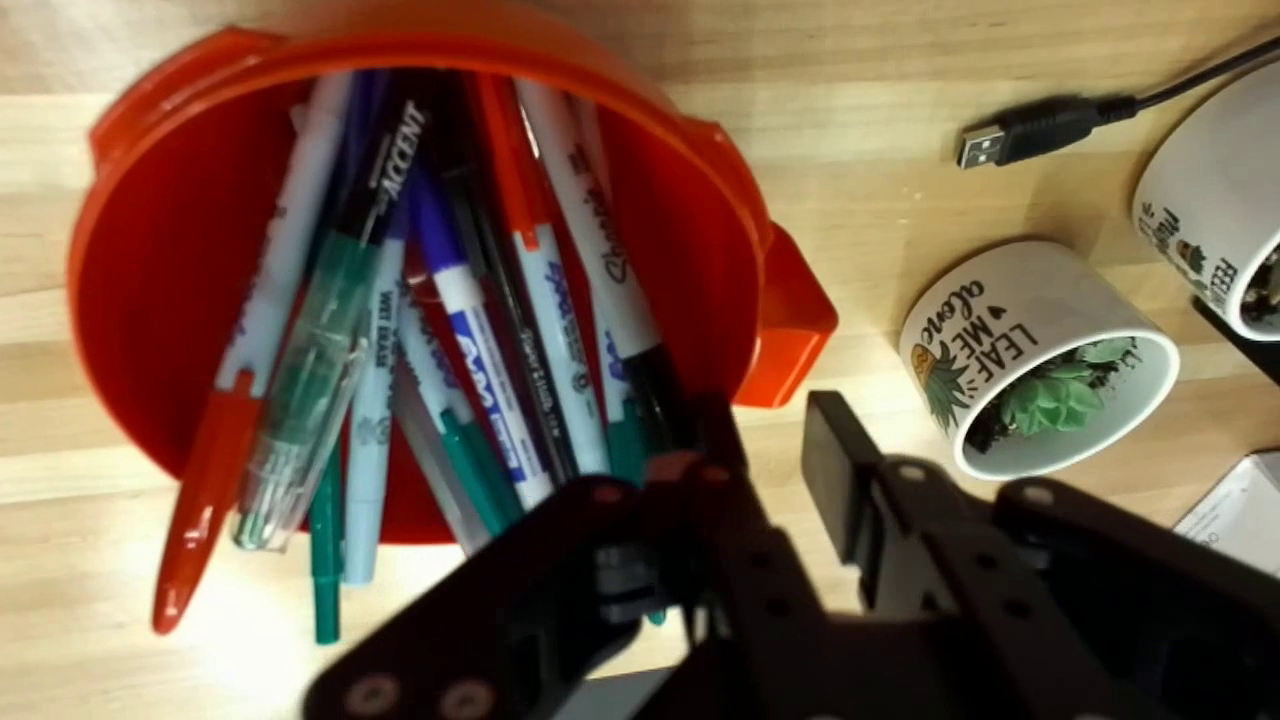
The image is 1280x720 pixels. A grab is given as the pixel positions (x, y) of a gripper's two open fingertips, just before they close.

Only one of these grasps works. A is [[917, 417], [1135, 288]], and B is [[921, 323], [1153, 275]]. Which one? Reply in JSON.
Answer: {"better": "A", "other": "blocked"}

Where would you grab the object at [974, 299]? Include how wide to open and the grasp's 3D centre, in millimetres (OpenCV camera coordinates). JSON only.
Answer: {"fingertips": [[913, 413], [1132, 280]], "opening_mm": 90, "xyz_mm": [144, -3, 282]}

